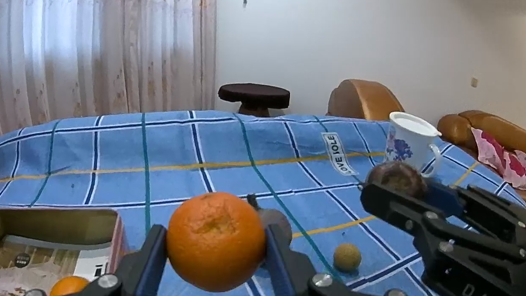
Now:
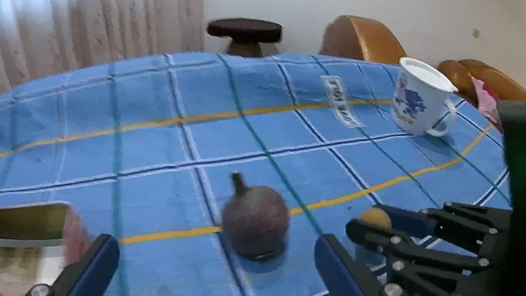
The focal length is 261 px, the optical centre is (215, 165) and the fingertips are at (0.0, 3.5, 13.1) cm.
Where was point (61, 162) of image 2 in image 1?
[92, 189]
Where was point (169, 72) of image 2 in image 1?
[193, 124]
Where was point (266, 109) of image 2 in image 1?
[273, 160]
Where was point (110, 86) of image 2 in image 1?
[140, 131]
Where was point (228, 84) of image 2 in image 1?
[242, 138]
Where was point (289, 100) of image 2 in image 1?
[293, 153]
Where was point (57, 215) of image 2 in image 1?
[100, 223]
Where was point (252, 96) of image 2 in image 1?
[262, 149]
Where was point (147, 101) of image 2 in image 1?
[173, 147]
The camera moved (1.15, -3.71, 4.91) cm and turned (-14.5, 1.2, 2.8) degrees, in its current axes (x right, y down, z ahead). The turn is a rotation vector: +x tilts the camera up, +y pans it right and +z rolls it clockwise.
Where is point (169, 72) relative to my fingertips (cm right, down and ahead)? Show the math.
Same point in image 1: (193, 124)
Lens distortion: too large to triangulate
Depth by eye ≈ 32.2 cm
Right of the camera ≈ -6.0 cm
Down from the camera ≈ -12.2 cm
From the fingertips = (right, down, depth) − fingertips = (-6.0, -12.2, 32.2) − (0.0, 3.5, 13.1) = (-6.0, -15.7, 19.1) cm
Between the fingers? no
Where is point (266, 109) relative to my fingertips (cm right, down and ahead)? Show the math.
Same point in image 1: (273, 160)
Lens distortion: too large to triangulate
Depth by eye ≈ 33.2 cm
Right of the camera ≈ 6.7 cm
Down from the camera ≈ -7.3 cm
From the fingertips = (right, down, depth) − fingertips = (6.7, -7.3, 33.2) − (0.0, 3.5, 13.1) = (6.7, -10.8, 20.1) cm
Between the fingers? no
